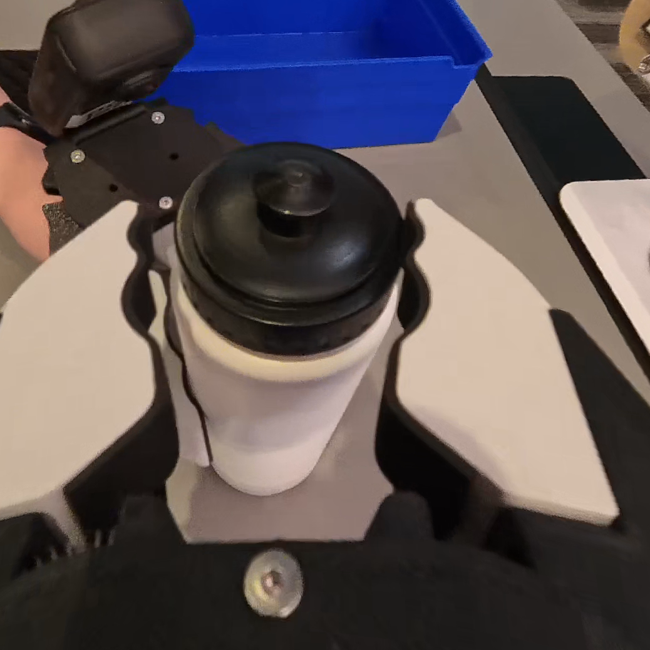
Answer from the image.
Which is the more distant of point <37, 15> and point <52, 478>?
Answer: point <37, 15>
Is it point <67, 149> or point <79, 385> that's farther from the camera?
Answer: point <67, 149>
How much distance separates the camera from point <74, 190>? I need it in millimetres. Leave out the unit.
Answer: 196
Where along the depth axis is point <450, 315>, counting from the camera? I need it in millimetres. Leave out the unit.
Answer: 93
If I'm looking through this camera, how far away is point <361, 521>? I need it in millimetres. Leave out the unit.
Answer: 311
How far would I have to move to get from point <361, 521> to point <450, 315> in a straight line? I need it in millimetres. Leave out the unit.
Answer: 243
